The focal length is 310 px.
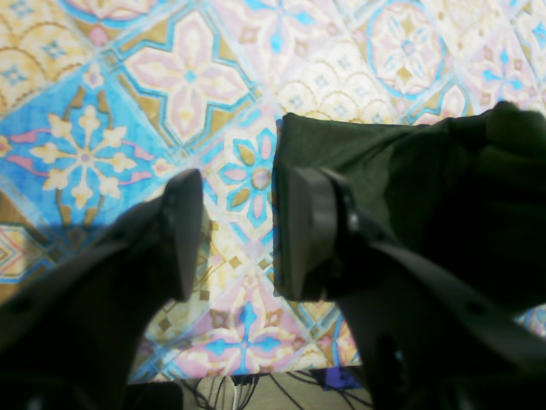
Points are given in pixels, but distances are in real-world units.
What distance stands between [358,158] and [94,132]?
18.7 cm

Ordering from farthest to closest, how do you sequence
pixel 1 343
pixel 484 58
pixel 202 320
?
1. pixel 484 58
2. pixel 202 320
3. pixel 1 343

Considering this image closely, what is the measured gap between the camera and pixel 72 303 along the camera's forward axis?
0.060 meters

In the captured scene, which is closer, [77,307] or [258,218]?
[77,307]

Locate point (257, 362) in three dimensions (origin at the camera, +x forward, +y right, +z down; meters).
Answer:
(0.244, -0.012, 0.125)

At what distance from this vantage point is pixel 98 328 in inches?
2.69

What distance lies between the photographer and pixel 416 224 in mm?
255

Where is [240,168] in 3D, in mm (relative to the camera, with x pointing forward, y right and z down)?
(232, -25, -27)

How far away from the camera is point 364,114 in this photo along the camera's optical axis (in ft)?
0.888

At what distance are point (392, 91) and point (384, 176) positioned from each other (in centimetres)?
8.7

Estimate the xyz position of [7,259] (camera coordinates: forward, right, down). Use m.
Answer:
(0.182, -0.166, 0.034)

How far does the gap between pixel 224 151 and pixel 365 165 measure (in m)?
0.107

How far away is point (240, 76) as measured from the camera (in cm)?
23.0

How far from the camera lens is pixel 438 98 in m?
0.300

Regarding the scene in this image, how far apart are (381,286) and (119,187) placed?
182mm

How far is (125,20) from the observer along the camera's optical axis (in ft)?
0.657

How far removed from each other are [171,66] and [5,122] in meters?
0.109

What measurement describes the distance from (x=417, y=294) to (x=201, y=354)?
0.202 metres

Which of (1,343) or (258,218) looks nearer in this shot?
(1,343)

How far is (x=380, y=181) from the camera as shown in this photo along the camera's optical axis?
0.804ft

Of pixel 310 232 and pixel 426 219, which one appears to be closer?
pixel 310 232

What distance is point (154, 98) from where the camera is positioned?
0.686 feet

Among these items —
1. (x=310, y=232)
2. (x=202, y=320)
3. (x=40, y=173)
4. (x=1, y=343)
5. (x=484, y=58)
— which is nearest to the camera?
(x=1, y=343)
